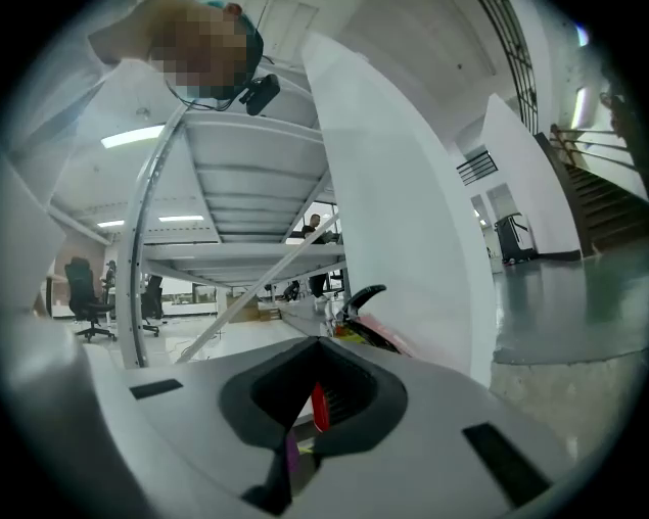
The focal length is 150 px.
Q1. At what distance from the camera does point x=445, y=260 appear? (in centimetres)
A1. About 15.2 centimetres from the camera.

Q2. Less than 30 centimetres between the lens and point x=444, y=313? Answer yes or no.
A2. yes

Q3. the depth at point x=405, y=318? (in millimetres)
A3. Point x=405, y=318 sits about 197 millimetres away.

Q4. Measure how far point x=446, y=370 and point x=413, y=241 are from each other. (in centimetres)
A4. Around 16.5 centimetres, point to point.

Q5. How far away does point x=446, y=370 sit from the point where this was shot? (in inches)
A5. I'd say 2.1 inches.

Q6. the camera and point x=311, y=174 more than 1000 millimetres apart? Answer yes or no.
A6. no

